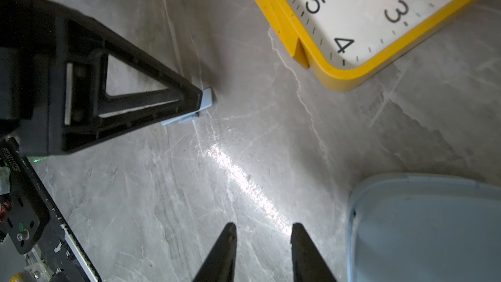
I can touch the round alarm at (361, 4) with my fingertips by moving 0.054 m right, 0.095 m up and 0.063 m forward.
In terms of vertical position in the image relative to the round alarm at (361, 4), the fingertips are further down.
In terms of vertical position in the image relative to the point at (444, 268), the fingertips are further up.
